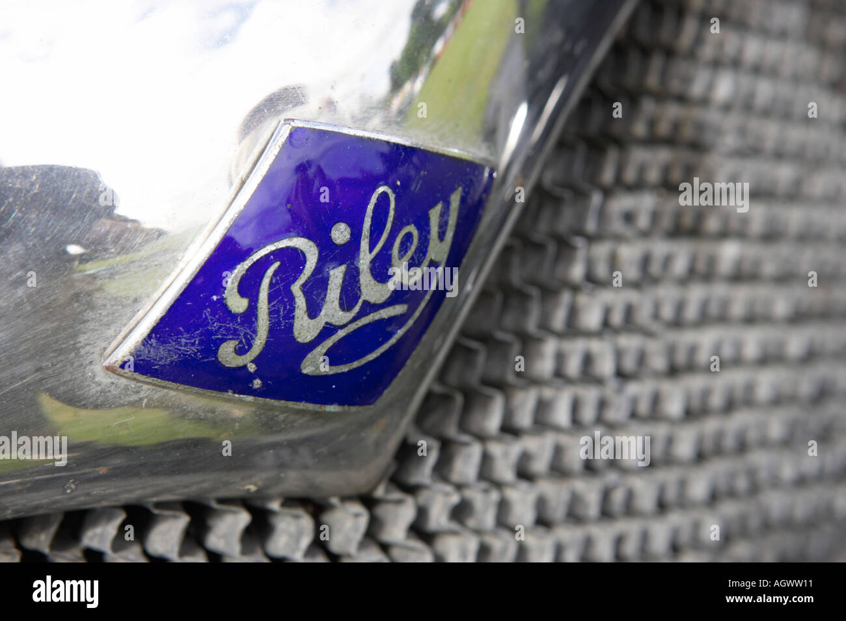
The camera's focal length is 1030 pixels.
Q: how long the silver lettering on badge near [334, 288] in real life
No need to be exact.
A: 4cm.
Q: Depth reading at the silver lettering on badge near [334, 288]? No need to be exact.
A: 15cm.
Q: how far away is the blue enamel badge near [315, 274] from the camera in this shot
No need to be exact.
A: 15cm.
